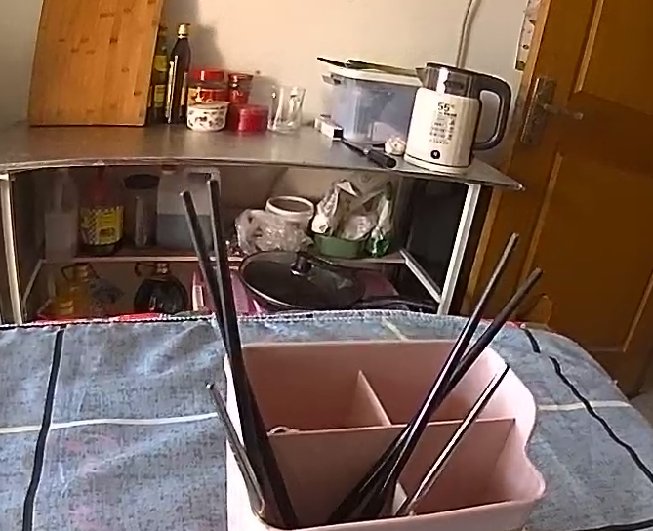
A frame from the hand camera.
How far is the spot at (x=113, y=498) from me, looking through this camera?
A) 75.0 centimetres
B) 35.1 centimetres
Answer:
B
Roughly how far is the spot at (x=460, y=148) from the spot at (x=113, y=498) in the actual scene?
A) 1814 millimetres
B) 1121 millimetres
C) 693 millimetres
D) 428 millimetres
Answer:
B
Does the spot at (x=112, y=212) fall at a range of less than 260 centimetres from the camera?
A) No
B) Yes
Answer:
B
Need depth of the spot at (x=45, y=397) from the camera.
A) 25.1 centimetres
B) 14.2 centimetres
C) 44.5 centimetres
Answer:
C
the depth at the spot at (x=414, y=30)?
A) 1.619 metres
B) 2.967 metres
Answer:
A
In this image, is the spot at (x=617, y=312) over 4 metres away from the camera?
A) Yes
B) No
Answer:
B
